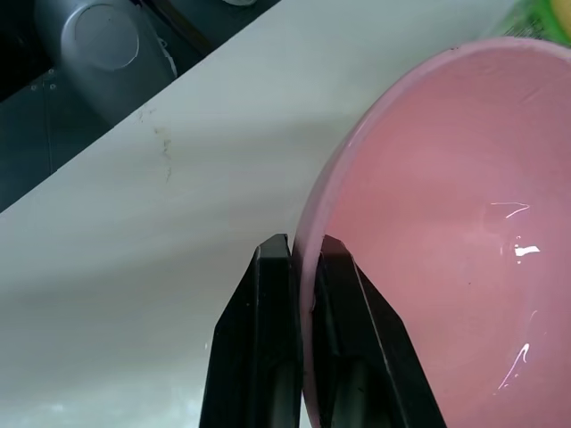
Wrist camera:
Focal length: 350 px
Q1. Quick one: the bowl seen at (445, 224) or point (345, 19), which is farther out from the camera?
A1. point (345, 19)

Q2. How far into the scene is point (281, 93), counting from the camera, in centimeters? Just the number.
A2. 25.7

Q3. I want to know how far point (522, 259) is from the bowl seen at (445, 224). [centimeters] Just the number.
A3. 4.1

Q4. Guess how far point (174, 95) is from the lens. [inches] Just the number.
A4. 9.4

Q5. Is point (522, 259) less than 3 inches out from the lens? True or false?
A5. false

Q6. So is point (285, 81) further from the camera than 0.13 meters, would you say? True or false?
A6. true

